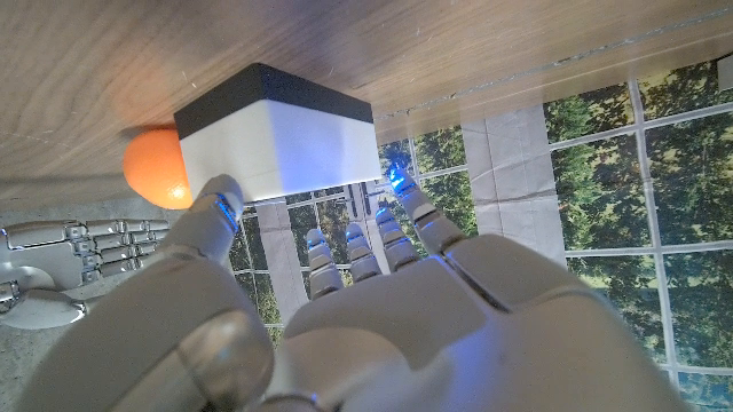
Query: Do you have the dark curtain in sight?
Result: No
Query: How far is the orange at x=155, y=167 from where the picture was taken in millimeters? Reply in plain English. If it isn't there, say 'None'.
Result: Roughly 233 millimeters.
